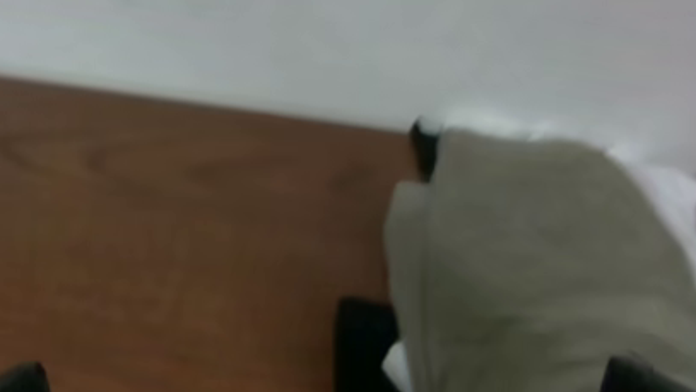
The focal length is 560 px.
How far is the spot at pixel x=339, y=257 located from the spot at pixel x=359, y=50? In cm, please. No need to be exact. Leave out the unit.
20
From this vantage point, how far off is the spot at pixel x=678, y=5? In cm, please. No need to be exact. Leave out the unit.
47
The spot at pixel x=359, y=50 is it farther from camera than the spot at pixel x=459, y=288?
Yes.
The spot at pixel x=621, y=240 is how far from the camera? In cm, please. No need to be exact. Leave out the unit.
47
